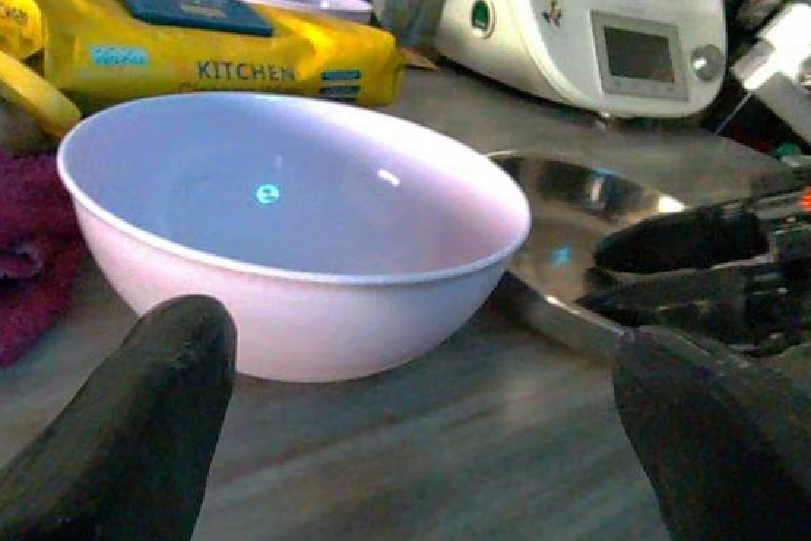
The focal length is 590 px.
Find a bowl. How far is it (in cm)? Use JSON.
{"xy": [348, 231], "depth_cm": 24.1}
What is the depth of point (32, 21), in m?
0.289
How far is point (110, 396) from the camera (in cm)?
6.8
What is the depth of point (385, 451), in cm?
17.4
